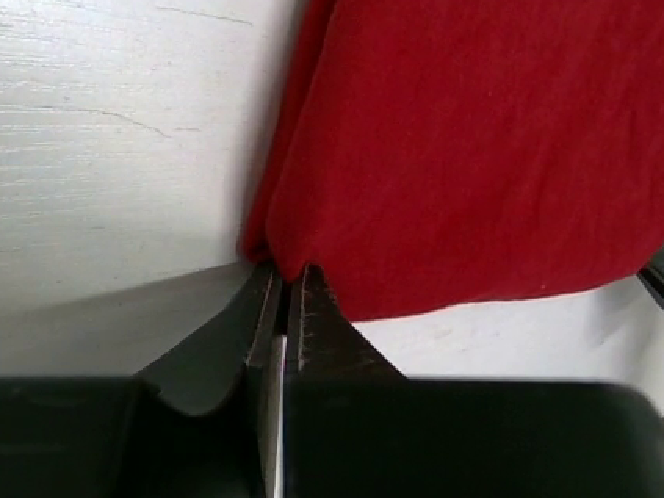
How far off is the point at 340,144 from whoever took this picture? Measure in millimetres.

139 mm.

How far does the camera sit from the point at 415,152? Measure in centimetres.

15.9 cm.

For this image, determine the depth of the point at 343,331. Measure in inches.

3.9 in.

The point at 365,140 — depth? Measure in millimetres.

144 mm.

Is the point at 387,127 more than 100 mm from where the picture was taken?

Yes.

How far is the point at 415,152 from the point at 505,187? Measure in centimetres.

5.2 cm.

